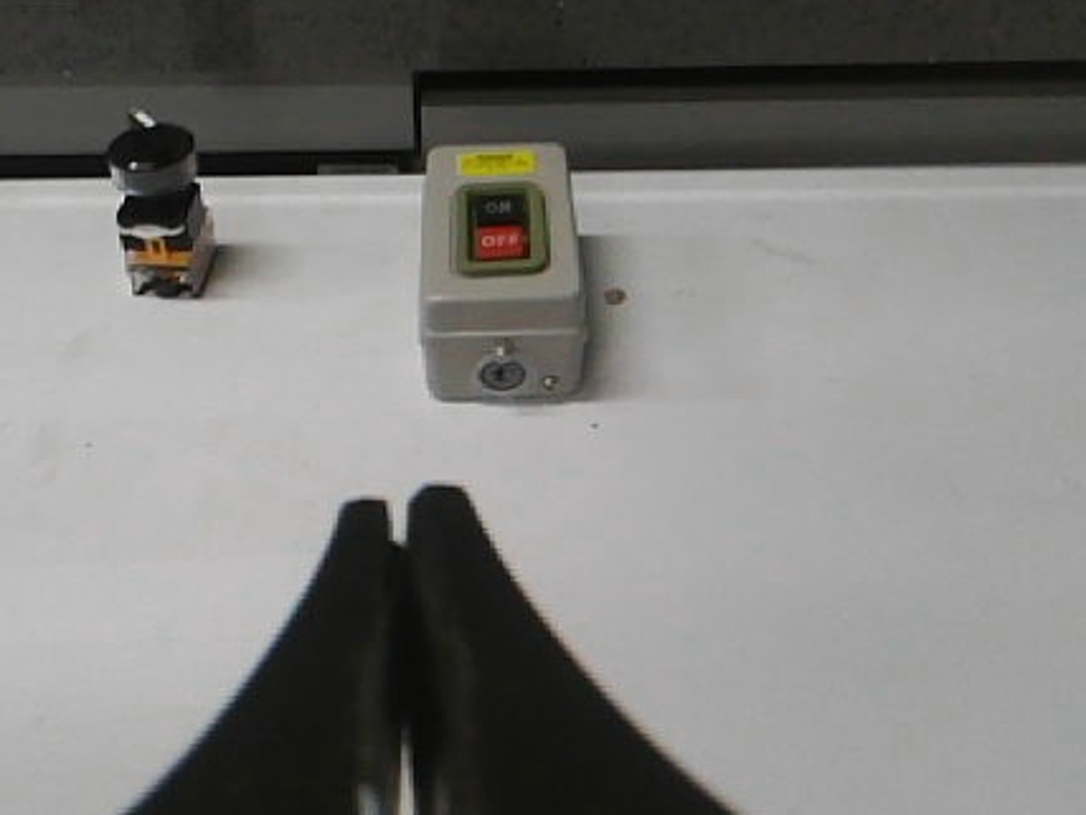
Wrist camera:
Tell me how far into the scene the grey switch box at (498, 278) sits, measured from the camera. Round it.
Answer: about 44 cm
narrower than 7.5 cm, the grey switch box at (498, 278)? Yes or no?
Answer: yes
